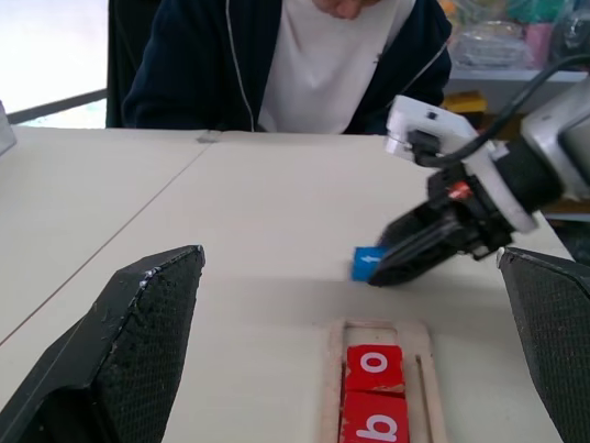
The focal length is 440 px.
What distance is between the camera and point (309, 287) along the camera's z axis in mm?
305

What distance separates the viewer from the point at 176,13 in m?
0.713

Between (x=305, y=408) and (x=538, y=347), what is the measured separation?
0.508 feet

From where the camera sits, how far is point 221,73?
762 millimetres

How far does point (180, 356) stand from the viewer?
0.087 m

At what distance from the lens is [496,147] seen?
0.882 feet

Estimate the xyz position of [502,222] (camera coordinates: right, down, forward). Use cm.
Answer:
(12.6, 0.1, 25.9)

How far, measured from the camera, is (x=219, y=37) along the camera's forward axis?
2.405 feet

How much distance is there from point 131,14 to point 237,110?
33.5 centimetres

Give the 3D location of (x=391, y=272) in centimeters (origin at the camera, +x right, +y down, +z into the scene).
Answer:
(6.6, 3.5, 29.3)

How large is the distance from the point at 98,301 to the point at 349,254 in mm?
283

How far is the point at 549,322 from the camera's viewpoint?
0.261ft

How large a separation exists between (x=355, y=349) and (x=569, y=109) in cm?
17.8

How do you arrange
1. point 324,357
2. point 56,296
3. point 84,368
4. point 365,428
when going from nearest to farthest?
point 84,368
point 365,428
point 324,357
point 56,296

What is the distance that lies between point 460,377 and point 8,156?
0.582 metres

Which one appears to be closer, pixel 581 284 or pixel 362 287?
pixel 581 284

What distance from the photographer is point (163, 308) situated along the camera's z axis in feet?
0.256

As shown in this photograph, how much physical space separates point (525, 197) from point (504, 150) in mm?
32

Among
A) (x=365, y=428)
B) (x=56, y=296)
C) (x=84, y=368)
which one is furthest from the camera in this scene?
(x=56, y=296)

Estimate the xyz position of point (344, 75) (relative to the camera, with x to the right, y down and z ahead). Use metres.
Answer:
(0.087, -0.254, 0.761)

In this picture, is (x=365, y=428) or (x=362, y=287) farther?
(x=362, y=287)

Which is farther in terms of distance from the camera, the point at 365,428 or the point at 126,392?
the point at 365,428

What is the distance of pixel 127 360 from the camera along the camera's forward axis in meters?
0.066
